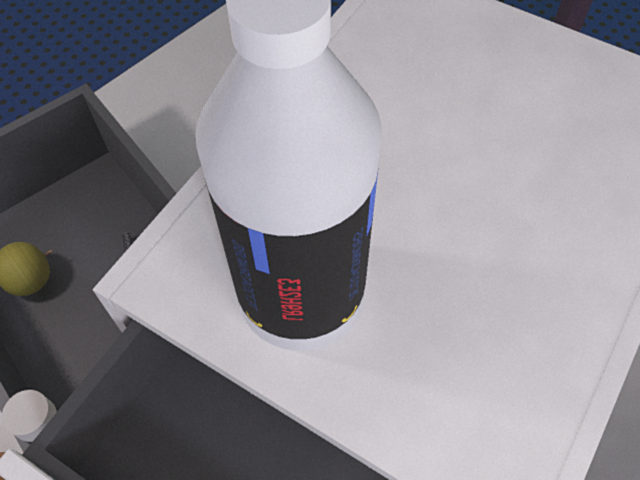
Prompt: Where along the depth axis is point <601, 449>, counting from the camera?
a: 50 in b: 16 in c: 28 in d: 87 in
Response: c

Prompt: Kindly provide the distance between the bottle at <291, 173> and point <498, 233>.
a: 15 in b: 8 in
Response: b

Prompt: What's the depth of the bottle at <291, 173> in this frame?
a: 5 in b: 9 in c: 2 in
Response: b

Prompt: Which is closer to the camera if you compare point <371, 382> and point <545, 87>?
a: point <545, 87> b: point <371, 382>
Response: b

Prompt: Please determine whether point <166, 257> is closer to the camera than point <552, 81>.
a: Yes b: No
Response: a

Prompt: In this picture, how far from the camera is point <498, 233>?
a: 27 in b: 15 in
Response: b

Prompt: Now find how far point <601, 449> is from point <411, 171>.
a: 19 in b: 9 in
Response: a

Prompt: Depth to point <411, 171>, please.
a: 16 in b: 22 in c: 32 in d: 11 in
Response: a

